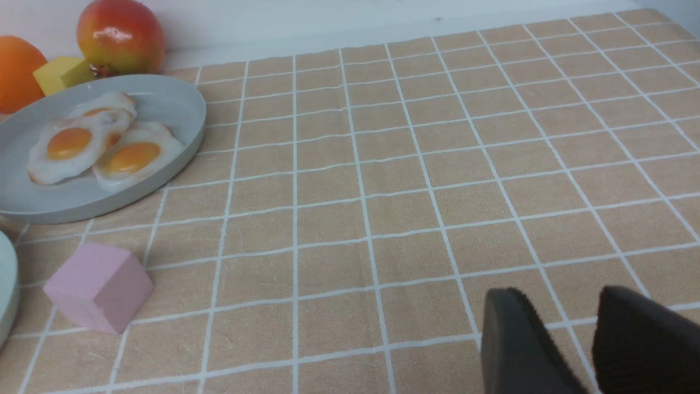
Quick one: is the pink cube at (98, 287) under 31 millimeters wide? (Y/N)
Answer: N
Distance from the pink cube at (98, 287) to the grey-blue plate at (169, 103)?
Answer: 9.2 inches
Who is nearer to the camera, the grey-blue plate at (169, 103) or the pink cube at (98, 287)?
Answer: the pink cube
